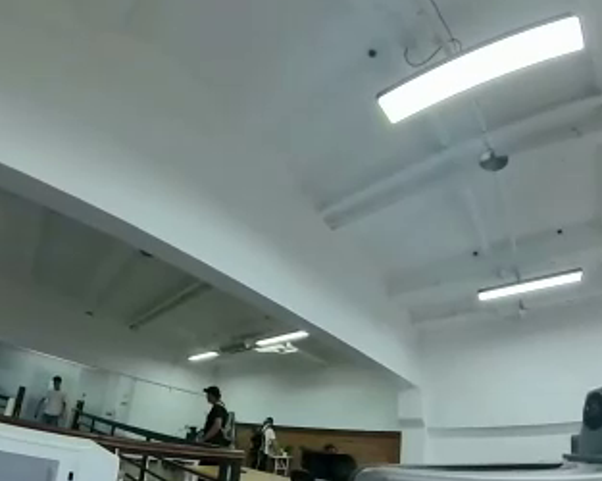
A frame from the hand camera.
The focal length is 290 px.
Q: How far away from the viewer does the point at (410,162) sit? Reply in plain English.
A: From where the picture was taken, the point at (410,162) is about 116.4in away.
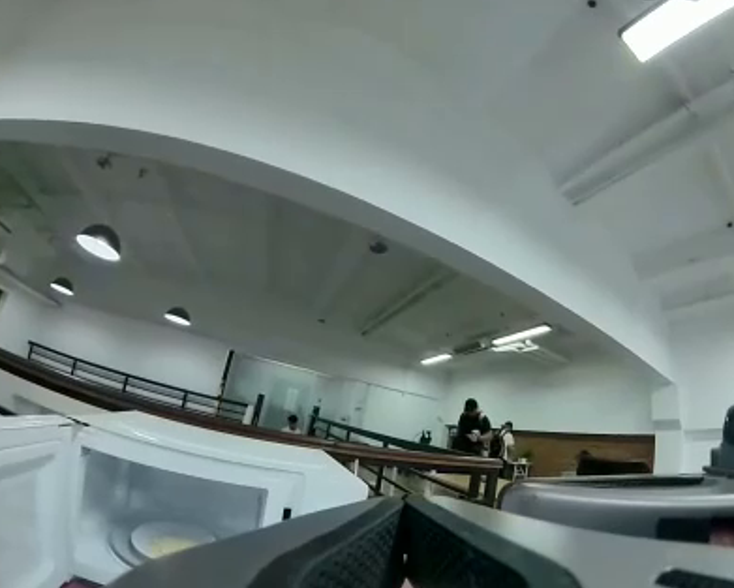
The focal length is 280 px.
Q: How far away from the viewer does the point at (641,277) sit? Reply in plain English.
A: From where the picture was taken, the point at (641,277) is about 104.0in away.
